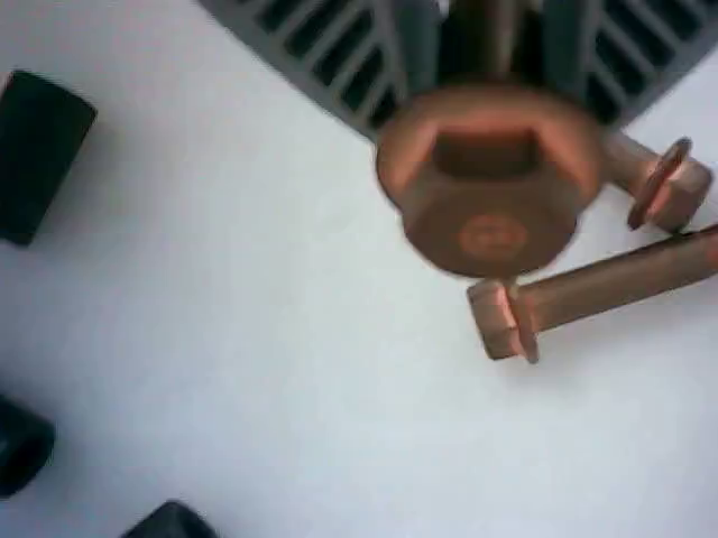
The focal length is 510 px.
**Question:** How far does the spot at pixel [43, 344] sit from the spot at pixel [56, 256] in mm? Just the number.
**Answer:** 41

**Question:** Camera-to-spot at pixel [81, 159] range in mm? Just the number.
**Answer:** 213

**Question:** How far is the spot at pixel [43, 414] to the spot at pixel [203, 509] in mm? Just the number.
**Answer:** 85

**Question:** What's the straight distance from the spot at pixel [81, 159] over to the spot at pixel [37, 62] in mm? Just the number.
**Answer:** 42

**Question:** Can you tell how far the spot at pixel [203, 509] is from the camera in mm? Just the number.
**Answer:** 240

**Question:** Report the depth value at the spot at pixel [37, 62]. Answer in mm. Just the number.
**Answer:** 206

